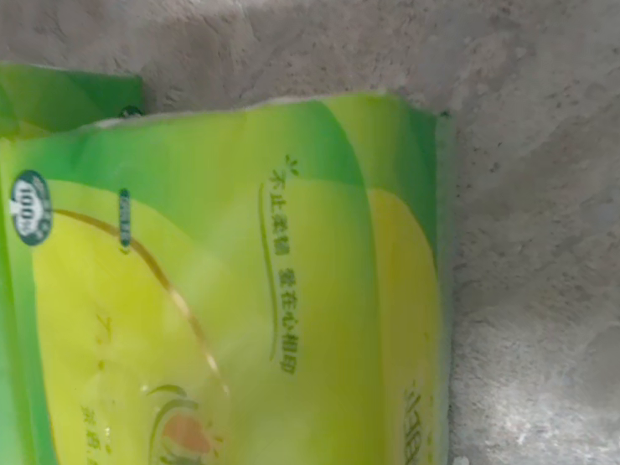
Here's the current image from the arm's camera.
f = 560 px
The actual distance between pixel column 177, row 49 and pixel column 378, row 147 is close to 11 cm.
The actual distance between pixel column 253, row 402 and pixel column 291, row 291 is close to 2 cm.
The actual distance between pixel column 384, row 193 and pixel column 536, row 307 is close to 7 cm.
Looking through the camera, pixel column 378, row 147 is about 10 cm away.
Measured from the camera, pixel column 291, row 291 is 10 cm away.
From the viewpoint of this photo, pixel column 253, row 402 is 11 cm away.
